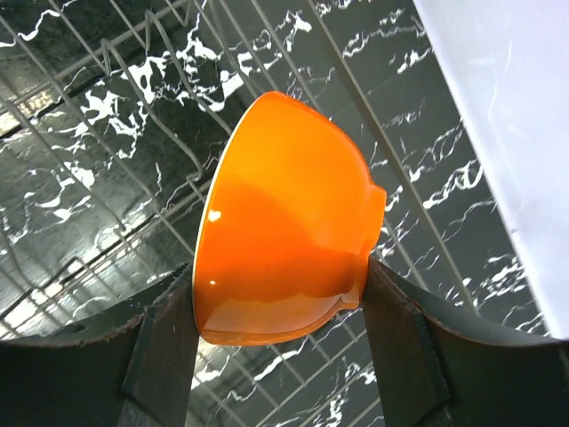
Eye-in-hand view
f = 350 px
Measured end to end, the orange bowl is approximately 89mm.
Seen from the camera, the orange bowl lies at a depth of 111mm.
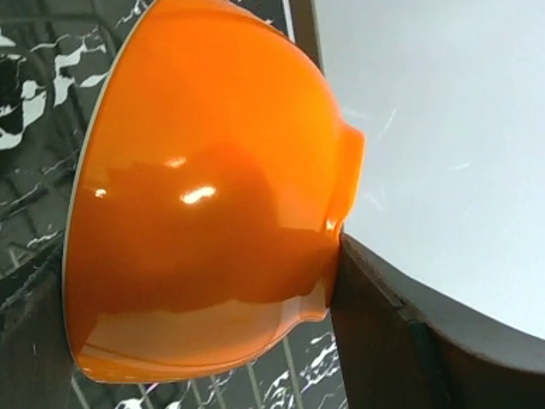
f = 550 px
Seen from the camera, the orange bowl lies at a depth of 110mm.
